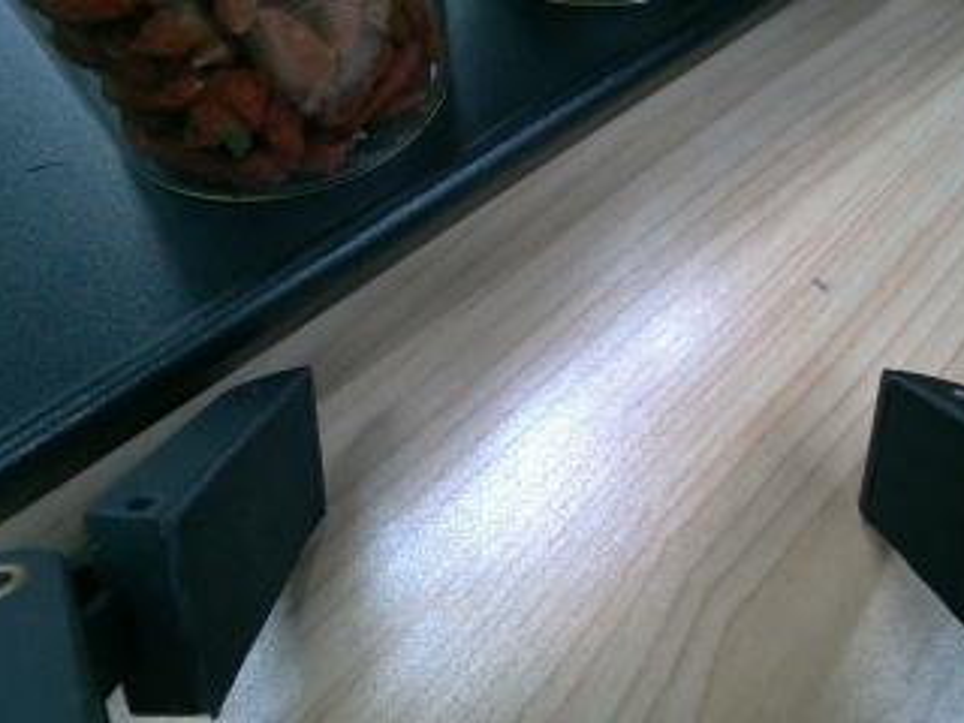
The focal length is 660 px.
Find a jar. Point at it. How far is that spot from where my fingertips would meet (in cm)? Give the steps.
Where the fingertips would meet: pixel (589, 405), depth ≈ 11.4 cm
Jar: pixel (254, 97), depth ≈ 9.8 cm
Ahead = object depth − fingertip depth = 9.8 − 11.4 = -1.6 cm
Right of the fingertips ≈ -5.2 cm
Down from the fingertips ≈ -4.7 cm
Total distance = √(ahead² + right² + down²) = √((-1.6)² + (-5.2)² + (-4.7)²) = 7.2 cm
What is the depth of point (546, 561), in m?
0.097
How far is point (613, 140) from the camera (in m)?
0.138
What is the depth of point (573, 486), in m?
0.103
